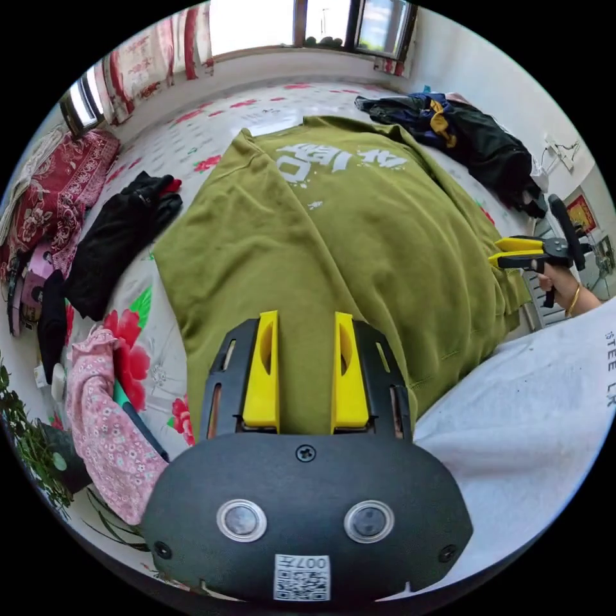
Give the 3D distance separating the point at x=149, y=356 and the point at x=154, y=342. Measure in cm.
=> Approx. 3.2cm.
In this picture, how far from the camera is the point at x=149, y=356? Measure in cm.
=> Approx. 26.8cm.
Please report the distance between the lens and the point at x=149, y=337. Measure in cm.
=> Approx. 27.7cm.
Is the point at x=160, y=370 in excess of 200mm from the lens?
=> Yes.
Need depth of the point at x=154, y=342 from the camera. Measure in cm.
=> Approx. 27.5cm.
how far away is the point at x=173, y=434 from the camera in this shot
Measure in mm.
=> Approx. 235mm.
